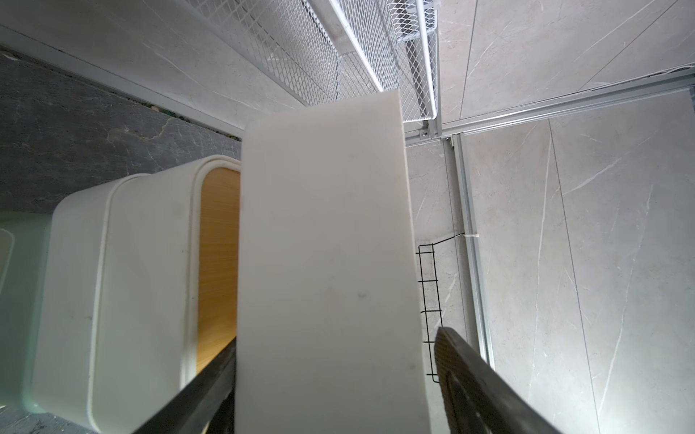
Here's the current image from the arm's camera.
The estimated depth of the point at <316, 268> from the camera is 7.7 cm.
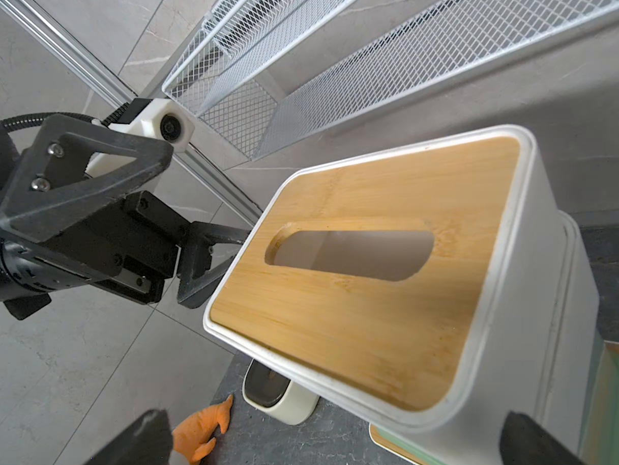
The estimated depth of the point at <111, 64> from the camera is 66.1 cm.
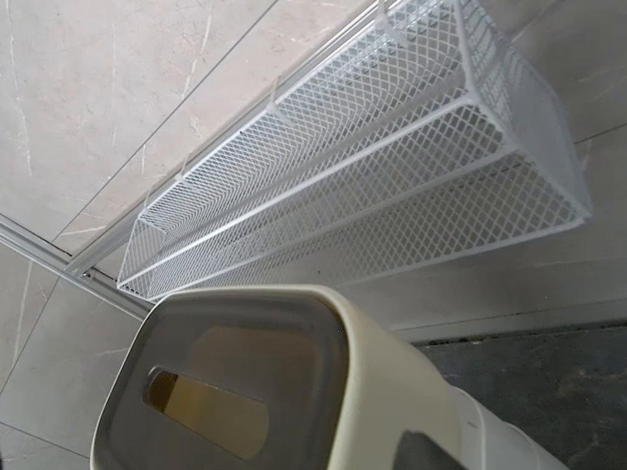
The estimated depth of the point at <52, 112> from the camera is 42.4 cm.
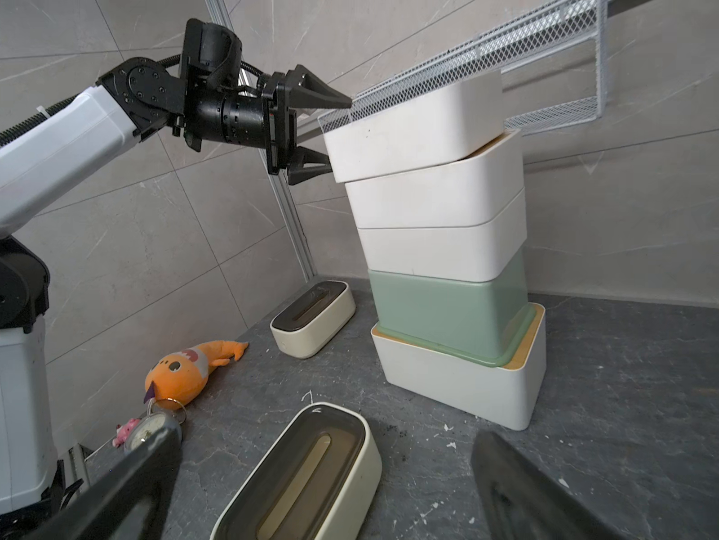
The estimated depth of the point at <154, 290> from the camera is 68.3 cm.
